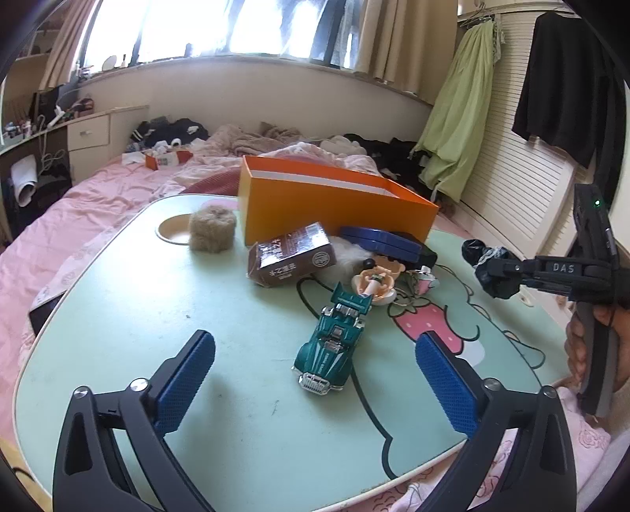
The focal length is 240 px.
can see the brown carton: yes
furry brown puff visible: yes
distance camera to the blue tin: 7.9in
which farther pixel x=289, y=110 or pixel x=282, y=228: pixel x=289, y=110
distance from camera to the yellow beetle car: not in this picture
